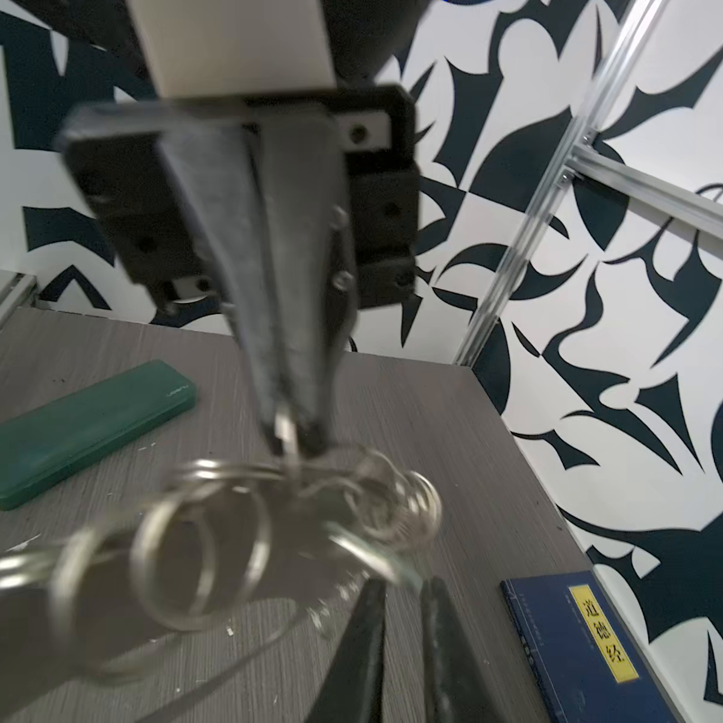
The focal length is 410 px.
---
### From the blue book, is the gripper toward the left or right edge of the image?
Left

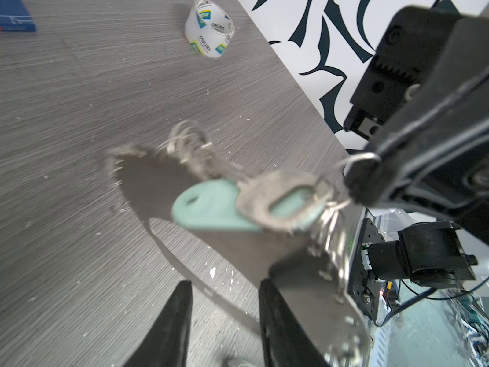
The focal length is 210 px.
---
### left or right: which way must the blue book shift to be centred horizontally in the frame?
Right

